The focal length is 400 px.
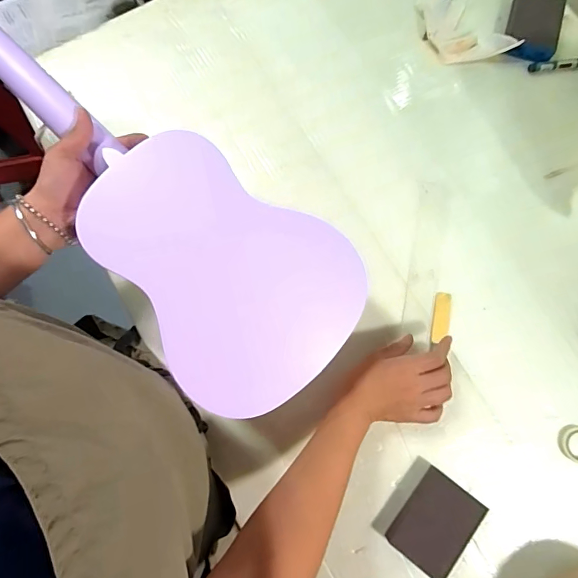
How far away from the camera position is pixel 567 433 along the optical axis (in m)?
0.475

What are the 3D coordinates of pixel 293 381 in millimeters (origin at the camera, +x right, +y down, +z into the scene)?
(4, 88, 383)

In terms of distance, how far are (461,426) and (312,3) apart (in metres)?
0.619

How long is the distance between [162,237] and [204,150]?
0.294ft

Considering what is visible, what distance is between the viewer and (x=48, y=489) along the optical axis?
0.563 ft

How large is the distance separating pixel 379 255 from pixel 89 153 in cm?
35.6

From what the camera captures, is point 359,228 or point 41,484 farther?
point 359,228

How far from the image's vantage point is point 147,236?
0.370 metres

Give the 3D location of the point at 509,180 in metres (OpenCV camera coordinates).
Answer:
(0.294, -0.144, 0.519)

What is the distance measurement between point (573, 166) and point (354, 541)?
0.559m

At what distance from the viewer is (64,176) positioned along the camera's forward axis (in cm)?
38.5

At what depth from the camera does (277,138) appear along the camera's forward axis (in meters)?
0.546

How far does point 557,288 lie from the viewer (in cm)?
50.8

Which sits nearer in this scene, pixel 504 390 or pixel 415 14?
pixel 504 390

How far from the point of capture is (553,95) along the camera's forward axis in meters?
0.544

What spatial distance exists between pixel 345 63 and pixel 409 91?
0.326 ft

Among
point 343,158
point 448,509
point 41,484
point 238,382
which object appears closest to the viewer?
point 41,484

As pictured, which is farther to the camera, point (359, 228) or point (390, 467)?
point (359, 228)

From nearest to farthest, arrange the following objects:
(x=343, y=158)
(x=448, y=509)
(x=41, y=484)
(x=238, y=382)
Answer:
(x=41, y=484) < (x=238, y=382) < (x=448, y=509) < (x=343, y=158)

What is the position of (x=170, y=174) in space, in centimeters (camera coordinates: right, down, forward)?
(-10.9, -10.6, 36.7)

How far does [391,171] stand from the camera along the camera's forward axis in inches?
21.02

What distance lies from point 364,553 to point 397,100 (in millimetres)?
575

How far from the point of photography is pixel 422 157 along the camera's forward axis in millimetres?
530
